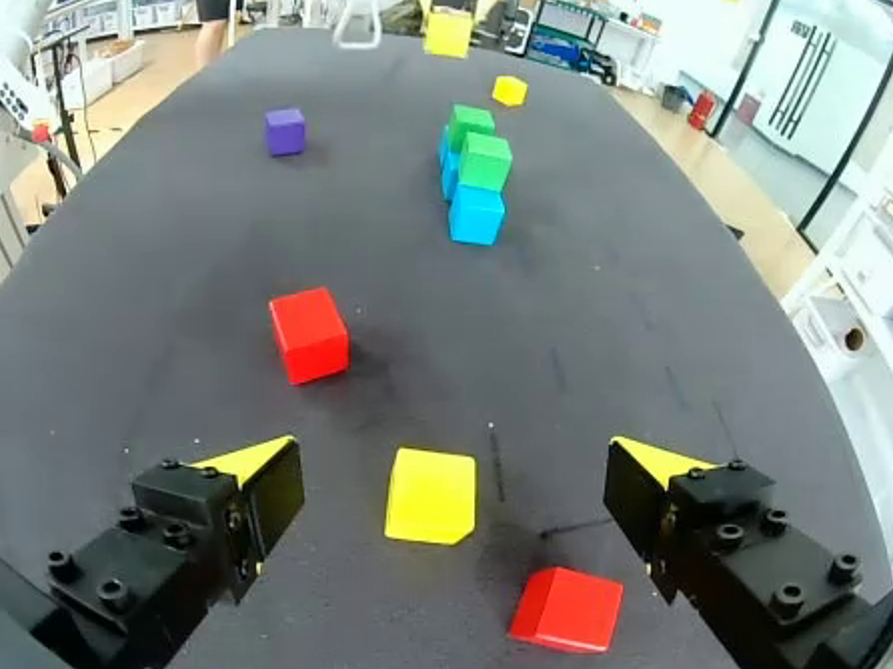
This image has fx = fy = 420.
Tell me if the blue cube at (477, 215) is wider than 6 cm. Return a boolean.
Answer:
False
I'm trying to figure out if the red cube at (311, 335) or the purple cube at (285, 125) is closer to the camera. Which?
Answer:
The red cube.
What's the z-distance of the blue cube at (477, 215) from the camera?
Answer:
About 27.7 cm.
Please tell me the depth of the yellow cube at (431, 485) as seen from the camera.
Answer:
About 14.2 cm.
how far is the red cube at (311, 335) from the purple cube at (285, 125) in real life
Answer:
About 21.6 cm.
